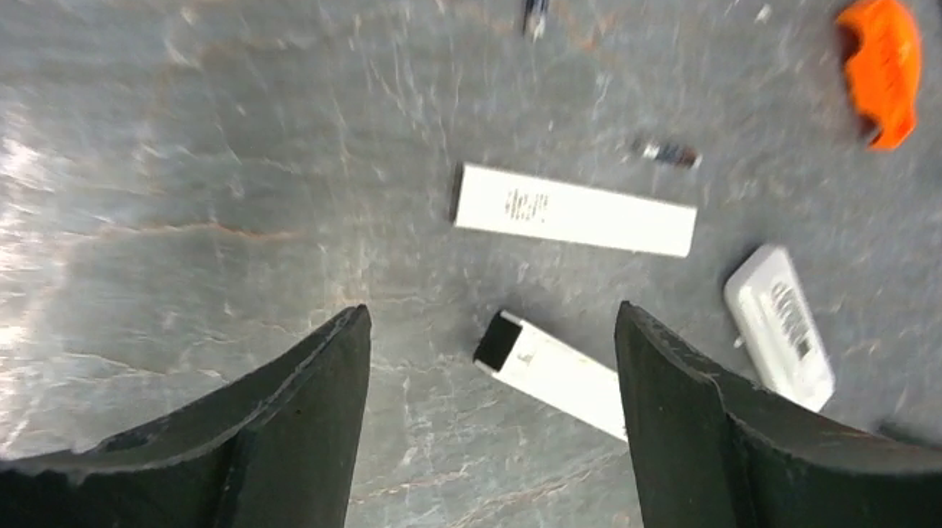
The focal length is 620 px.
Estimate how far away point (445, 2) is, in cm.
27.1
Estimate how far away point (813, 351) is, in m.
0.401
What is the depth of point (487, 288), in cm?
30.1
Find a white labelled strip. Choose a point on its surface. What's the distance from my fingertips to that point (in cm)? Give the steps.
Where the fingertips would meet: pixel (492, 322), depth ~ 14.9 cm
White labelled strip: pixel (520, 205), depth ~ 29.8 cm
Ahead = object depth - fingertip depth = 29.8 - 14.9 = 14.9 cm
Right of the fingertips ~ 1.1 cm
Down from the fingertips ~ -3.7 cm
Distance = sqrt(ahead**2 + right**2 + down**2) = sqrt(14.9**2 + 1.1**2 + (-3.7)**2) = 15.4 cm
